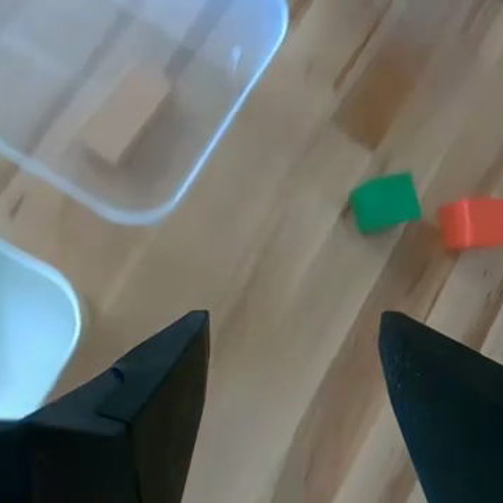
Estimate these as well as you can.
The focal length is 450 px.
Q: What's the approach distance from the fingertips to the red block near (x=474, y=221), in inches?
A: 7.1 inches
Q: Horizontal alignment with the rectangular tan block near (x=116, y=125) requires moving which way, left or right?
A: Left
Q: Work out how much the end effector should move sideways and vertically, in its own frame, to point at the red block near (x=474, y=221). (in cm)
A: 12.4 centimeters right, then 2.2 centimeters down
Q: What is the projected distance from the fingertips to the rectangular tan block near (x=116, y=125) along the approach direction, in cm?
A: 17.6 centimeters
